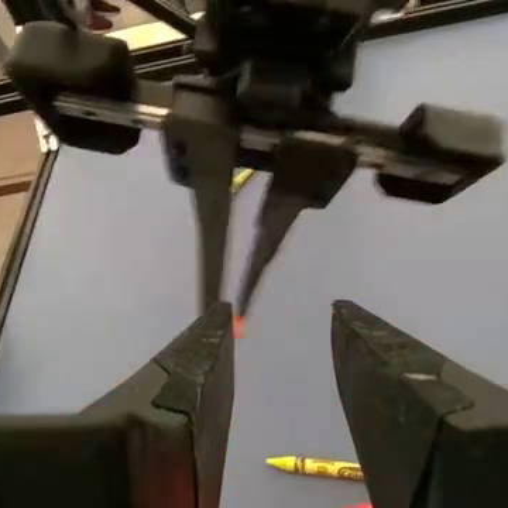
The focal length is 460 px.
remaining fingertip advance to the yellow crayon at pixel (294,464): 0.122 m
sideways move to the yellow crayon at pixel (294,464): right by 0.024 m
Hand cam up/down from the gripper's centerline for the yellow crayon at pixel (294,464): down
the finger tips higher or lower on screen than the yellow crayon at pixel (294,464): higher
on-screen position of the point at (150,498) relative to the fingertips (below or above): below
